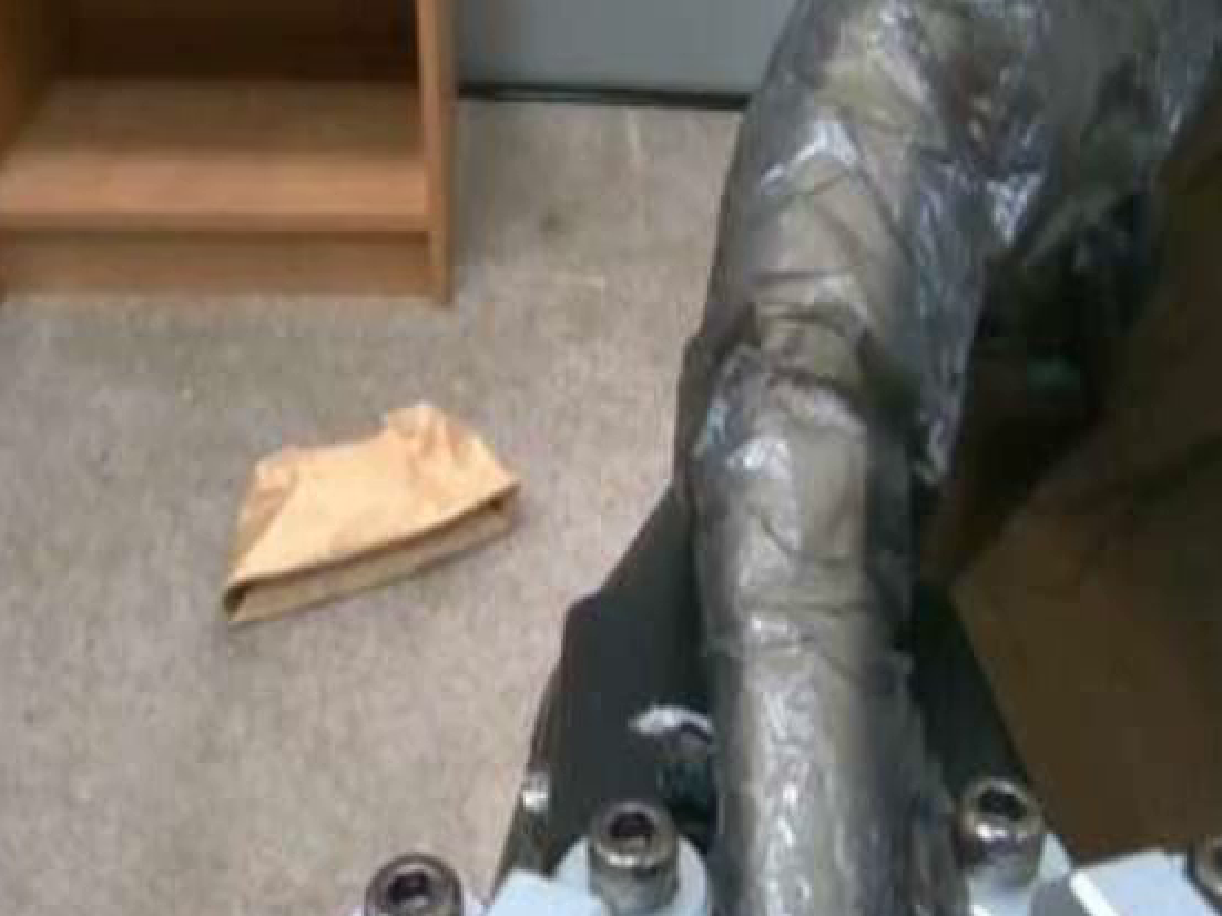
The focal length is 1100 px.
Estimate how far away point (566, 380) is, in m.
0.874
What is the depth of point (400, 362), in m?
0.876
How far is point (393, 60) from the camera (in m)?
1.048
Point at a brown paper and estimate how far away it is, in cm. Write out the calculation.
Location: (364, 509)
Edge pixels: (230, 553), (498, 458)
Apparent size = sqrt((498 - 230)**2 + (553 - 458)**2) = 284 px
Physical size ~ 18.0 cm
Distance from the camera = focal length * physical size / apparent size = 1100 * 18.0 / 284 = 69.7 cm
